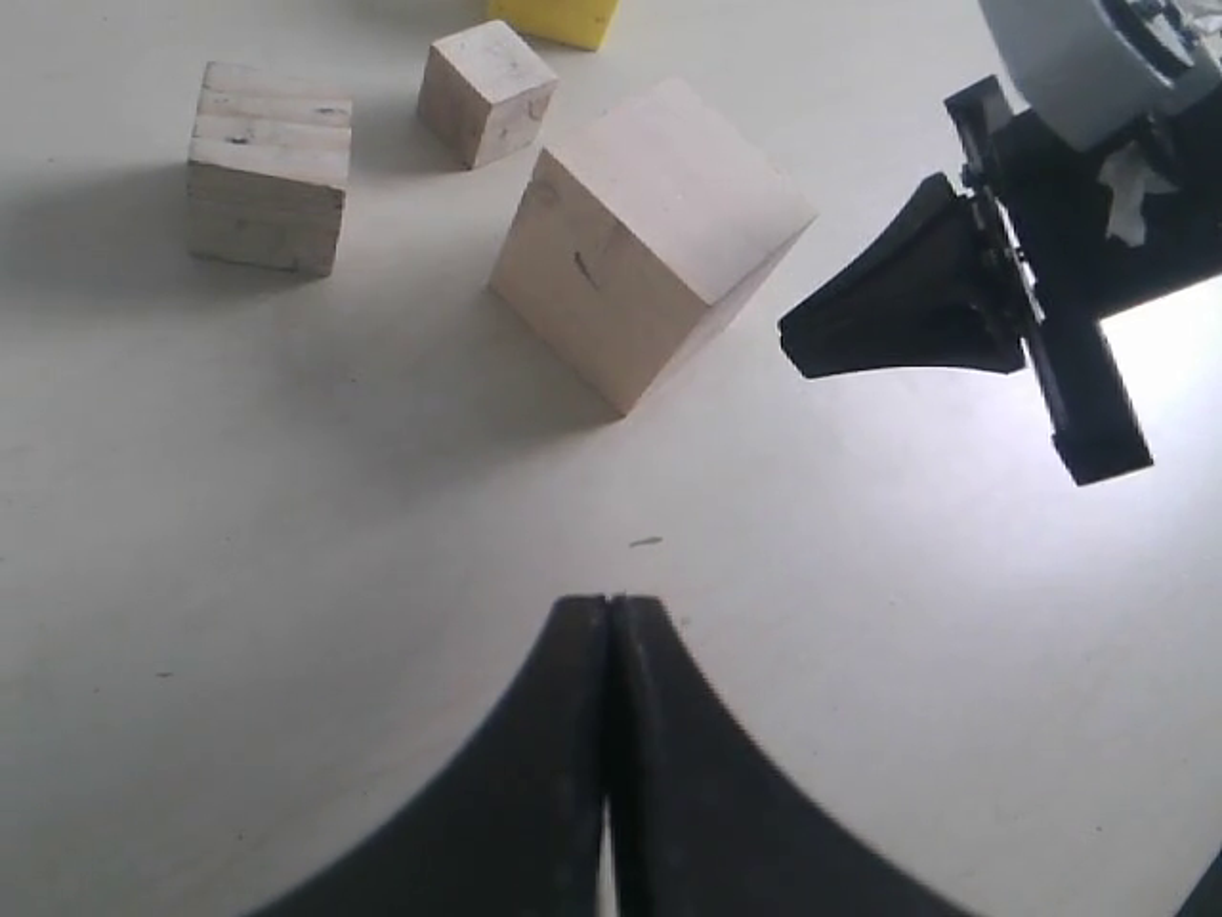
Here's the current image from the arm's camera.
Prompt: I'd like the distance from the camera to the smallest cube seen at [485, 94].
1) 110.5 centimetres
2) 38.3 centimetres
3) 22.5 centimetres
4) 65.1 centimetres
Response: 2) 38.3 centimetres

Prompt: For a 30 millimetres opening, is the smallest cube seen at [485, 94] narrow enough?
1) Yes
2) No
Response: 2) No

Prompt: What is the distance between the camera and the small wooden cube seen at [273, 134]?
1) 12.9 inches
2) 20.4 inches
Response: 1) 12.9 inches

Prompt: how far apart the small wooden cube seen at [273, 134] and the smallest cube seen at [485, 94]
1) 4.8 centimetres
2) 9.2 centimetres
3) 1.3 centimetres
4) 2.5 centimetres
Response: 2) 9.2 centimetres

